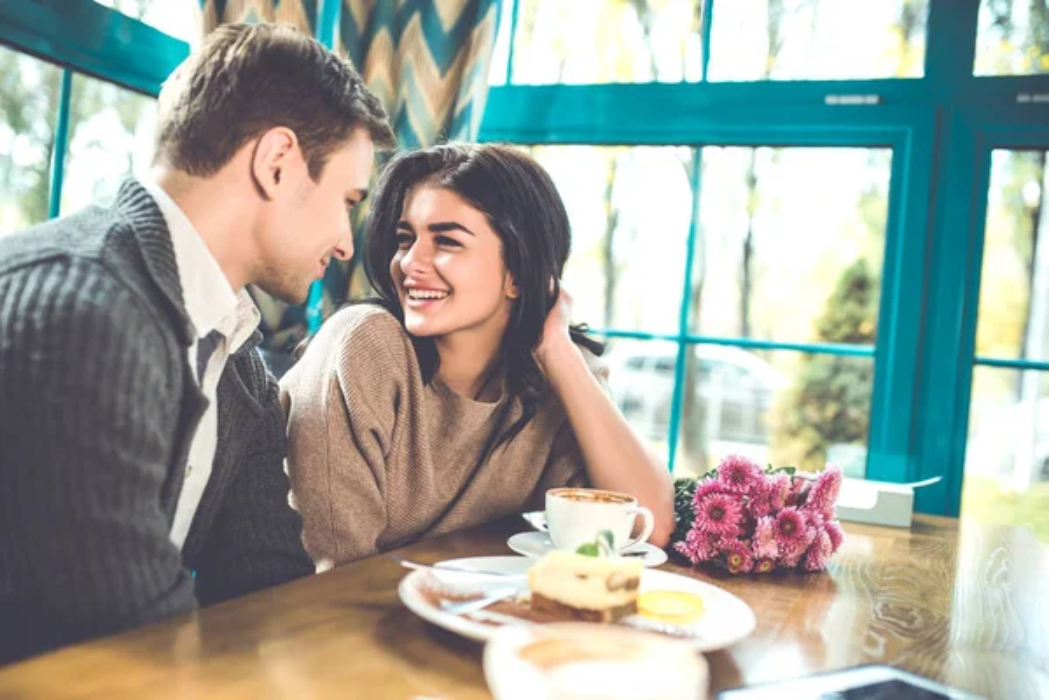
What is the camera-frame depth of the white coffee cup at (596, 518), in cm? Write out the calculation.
Edge pixels: (545, 518), (654, 520)
Physical size parallel to the image plane ≈ 12.9 cm
Size in the image = √((654 - 545)² + (520 - 518)²) = 109 px
Focal length ≈ 920 px
Distance = focal length × physical size / size in the image = 920 × 12.9 / 109 = 108.9 cm
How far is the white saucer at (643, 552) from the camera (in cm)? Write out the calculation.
Edge pixels: (506, 542), (666, 555)
Physical size parallel to the image plane ≈ 20.9 cm
Size in the image = √((666 - 506)² + (555 - 542)²) = 161 px
Distance = focal length × physical size / size in the image = 920 × 20.9 / 161 = 119.4 cm
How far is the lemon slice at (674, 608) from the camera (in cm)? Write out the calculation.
Edge pixels: (637, 604), (704, 608)
Physical size parallel to the image plane ≈ 6.5 cm
Size in the image = √((704 - 637)² + (608 - 604)²) = 67 px
Distance = focal length × physical size / size in the image = 920 × 6.5 / 67 = 89.3 cm
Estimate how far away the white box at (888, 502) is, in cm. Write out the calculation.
Edge pixels: (841, 481), (940, 481)
Physical size parallel to the image plane ≈ 18.6 cm
Size in the image = 940 - 841 = 99 px
Distance = focal length × physical size / size in the image = 920 × 18.6 / 99 = 172.8 cm
